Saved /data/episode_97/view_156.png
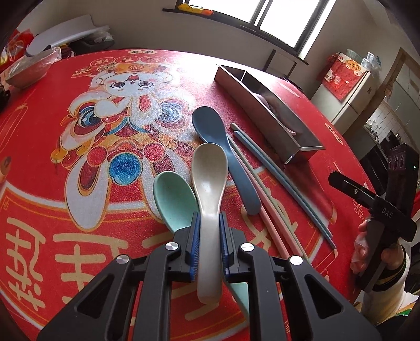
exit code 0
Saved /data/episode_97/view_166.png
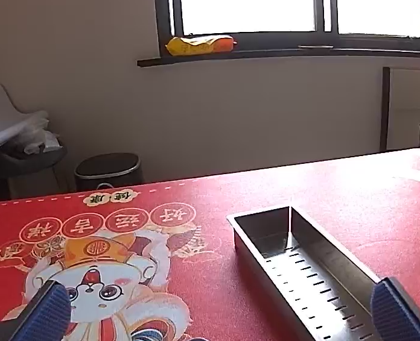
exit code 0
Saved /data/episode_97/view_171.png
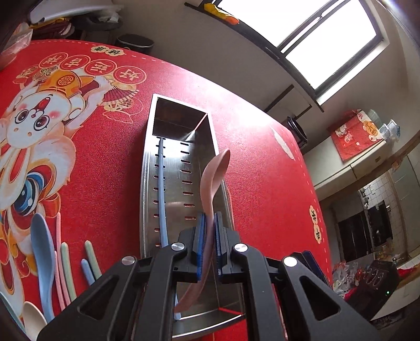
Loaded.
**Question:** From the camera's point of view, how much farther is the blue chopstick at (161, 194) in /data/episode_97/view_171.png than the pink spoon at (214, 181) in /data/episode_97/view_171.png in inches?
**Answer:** By about 2.1 inches.

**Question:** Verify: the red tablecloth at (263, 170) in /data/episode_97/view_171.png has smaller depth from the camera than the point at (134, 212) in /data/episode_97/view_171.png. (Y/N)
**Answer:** N

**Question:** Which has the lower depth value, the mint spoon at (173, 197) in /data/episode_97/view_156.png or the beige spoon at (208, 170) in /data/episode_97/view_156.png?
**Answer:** Looks like the mint spoon.

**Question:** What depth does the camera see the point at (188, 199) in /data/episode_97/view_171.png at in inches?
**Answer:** Estimated at 7.8 inches.

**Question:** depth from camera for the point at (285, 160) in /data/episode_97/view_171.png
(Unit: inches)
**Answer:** The depth is 16.5 inches.

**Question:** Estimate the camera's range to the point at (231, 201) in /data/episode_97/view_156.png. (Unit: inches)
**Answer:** That's 6.3 inches.

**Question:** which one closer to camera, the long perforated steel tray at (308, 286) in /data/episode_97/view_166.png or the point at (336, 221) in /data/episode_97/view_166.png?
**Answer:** It's the long perforated steel tray at (308, 286) in /data/episode_97/view_166.png.

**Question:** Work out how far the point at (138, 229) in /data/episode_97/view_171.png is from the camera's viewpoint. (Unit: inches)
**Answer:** About 5.8 inches.

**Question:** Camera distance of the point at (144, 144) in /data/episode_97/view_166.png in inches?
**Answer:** Its depth is about 55.1 inches.

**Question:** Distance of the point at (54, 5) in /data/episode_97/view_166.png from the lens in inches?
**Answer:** 46.7 inches.

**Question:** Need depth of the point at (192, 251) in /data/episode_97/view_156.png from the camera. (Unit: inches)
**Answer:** Maybe 3.1 inches.

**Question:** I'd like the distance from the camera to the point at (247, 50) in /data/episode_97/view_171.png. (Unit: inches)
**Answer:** The point at (247, 50) in /data/episode_97/view_171.png sits about 34.0 inches away.

